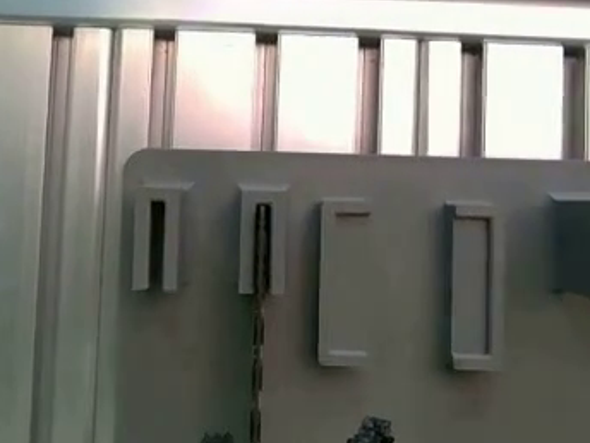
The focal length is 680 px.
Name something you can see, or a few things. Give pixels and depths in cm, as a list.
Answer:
- grey fixture plate (409, 424): 26.1 cm

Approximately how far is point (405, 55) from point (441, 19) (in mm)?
20

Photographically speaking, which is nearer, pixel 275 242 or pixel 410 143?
pixel 275 242

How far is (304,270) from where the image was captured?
0.25 metres

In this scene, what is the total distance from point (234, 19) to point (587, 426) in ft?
0.66

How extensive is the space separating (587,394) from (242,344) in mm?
128

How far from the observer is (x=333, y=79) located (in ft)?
0.85

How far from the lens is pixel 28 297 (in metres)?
0.25

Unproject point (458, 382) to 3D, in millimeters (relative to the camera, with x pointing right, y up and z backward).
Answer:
(59, -58, -261)

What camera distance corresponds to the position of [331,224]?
0.805 ft

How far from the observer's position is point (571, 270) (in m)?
0.25

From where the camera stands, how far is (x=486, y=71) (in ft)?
0.87

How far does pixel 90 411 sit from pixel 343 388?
0.314ft

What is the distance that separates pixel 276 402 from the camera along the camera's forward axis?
257 millimetres

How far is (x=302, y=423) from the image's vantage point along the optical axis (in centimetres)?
25.8

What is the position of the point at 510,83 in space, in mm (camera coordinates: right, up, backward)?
(82, 53, -265)

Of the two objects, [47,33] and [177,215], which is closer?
[177,215]
